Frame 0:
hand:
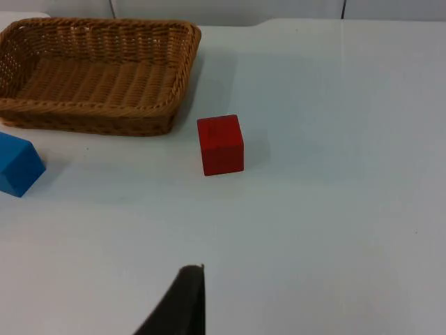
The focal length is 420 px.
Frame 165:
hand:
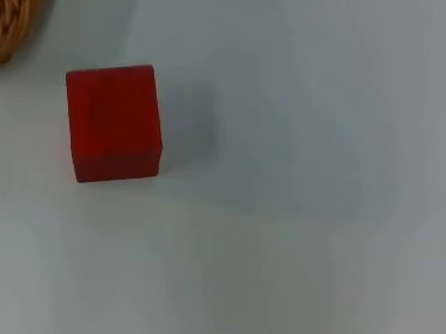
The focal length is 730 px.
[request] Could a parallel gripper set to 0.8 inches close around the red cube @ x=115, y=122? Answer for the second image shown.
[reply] Nope
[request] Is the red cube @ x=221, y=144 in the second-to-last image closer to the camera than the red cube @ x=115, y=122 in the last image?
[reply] Nope
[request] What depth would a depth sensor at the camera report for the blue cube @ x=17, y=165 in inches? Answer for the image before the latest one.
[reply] 19.0 inches
